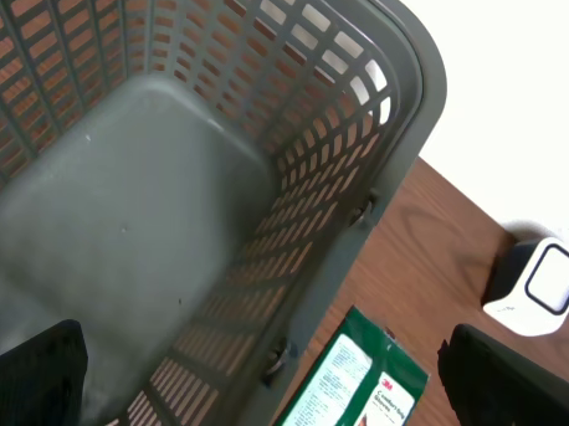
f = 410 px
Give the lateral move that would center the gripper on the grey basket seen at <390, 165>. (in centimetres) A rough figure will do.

Should be 8 centimetres to the right.

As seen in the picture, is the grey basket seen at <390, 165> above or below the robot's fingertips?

In the picture, the grey basket seen at <390, 165> is above the robot's fingertips.

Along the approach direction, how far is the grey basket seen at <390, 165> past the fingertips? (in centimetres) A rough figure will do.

I'd say 16 centimetres.

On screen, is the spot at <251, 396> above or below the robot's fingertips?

In the 2D image, the spot at <251, 396> is below the robot's fingertips.

